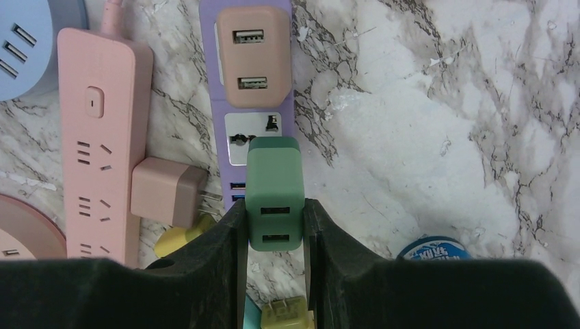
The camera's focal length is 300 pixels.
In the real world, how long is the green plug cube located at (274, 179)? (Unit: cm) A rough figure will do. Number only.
6

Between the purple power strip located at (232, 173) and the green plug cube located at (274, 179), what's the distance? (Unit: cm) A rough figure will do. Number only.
7

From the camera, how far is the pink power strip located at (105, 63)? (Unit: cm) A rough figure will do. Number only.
17

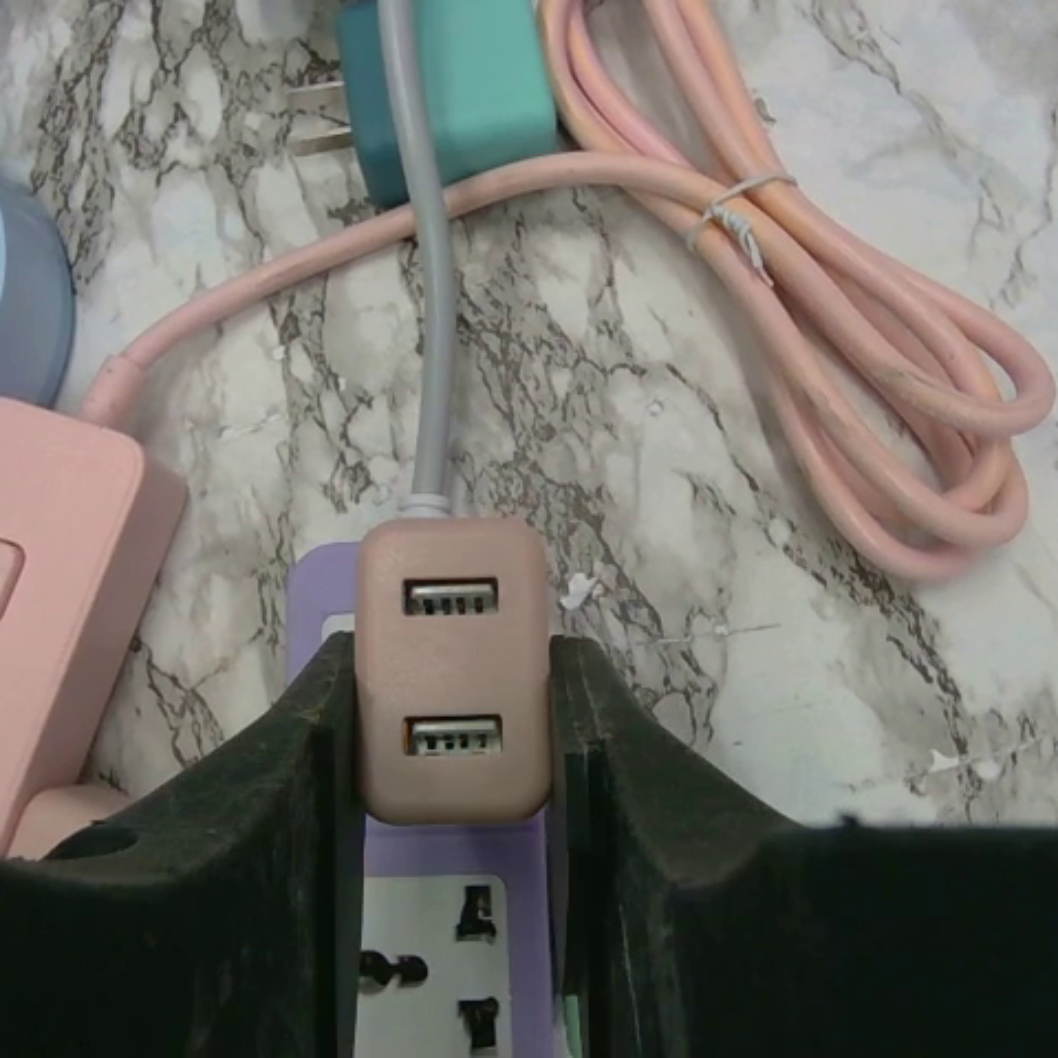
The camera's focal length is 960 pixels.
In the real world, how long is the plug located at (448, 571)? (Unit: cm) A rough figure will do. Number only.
4

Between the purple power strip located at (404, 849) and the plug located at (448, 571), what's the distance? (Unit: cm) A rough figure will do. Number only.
7

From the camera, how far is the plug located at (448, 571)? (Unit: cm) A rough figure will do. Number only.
13

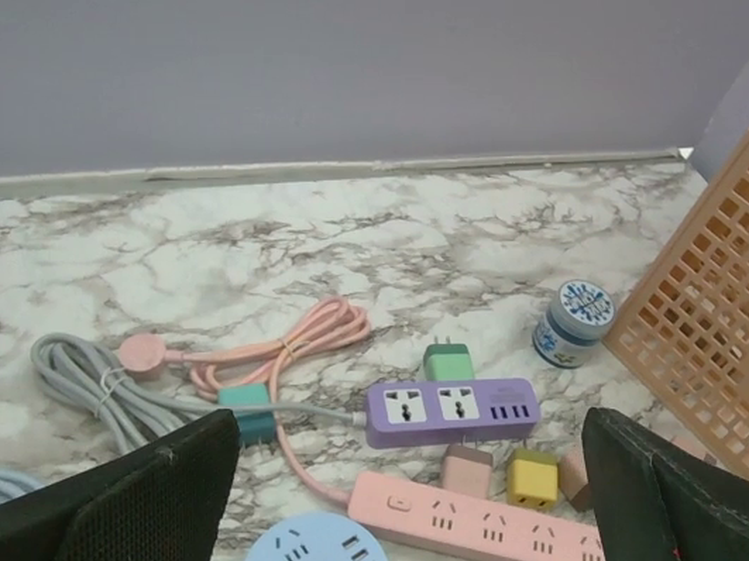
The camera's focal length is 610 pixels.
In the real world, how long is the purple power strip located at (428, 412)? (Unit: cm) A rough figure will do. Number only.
16

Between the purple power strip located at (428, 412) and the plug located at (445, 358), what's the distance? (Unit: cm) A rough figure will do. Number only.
7

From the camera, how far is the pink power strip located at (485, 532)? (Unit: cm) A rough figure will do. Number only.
48

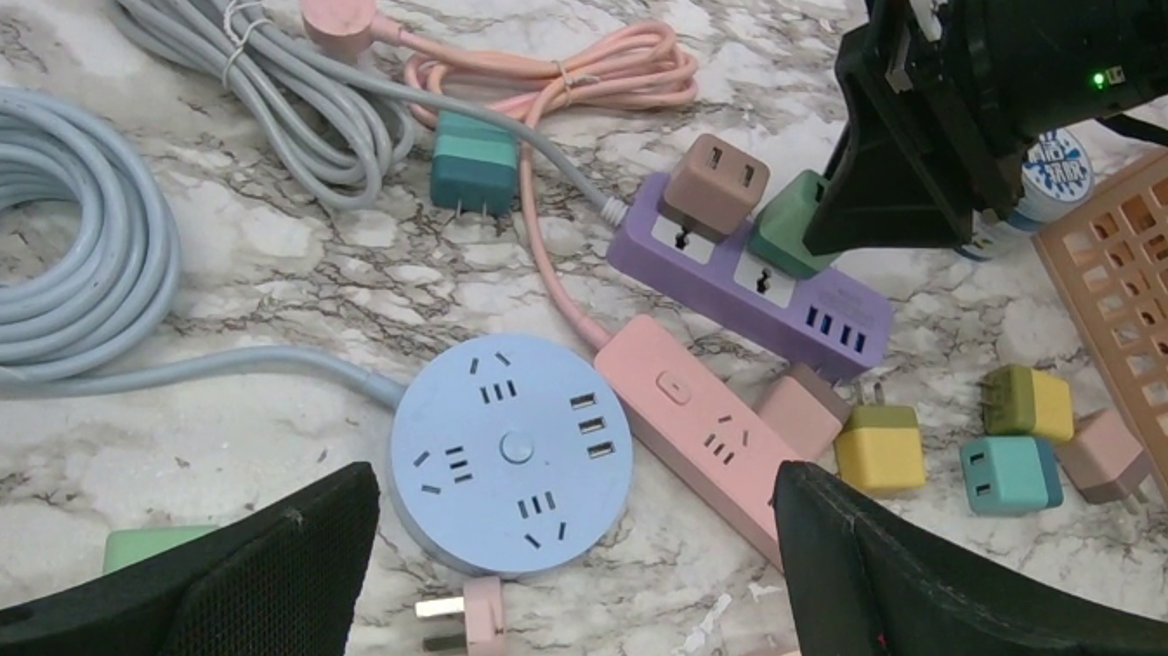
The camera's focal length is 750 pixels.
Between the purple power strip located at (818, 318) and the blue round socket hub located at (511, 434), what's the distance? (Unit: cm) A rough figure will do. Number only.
18

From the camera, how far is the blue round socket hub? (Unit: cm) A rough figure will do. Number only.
33

